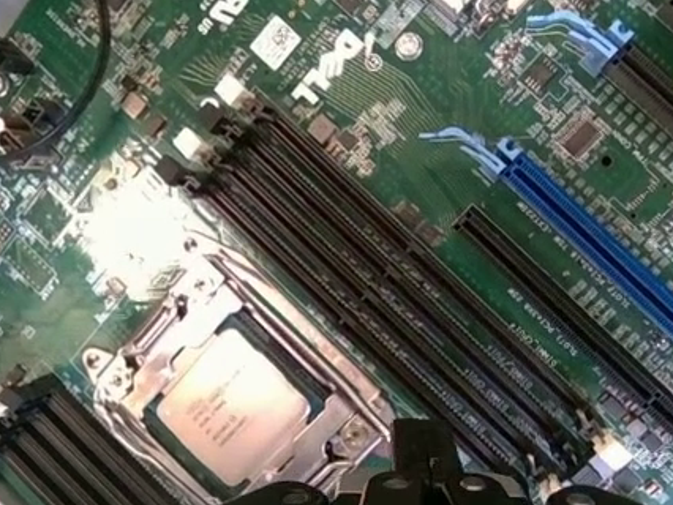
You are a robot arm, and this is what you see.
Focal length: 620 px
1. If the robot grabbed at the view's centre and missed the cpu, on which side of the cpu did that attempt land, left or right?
right
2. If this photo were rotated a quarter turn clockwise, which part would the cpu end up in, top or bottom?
top
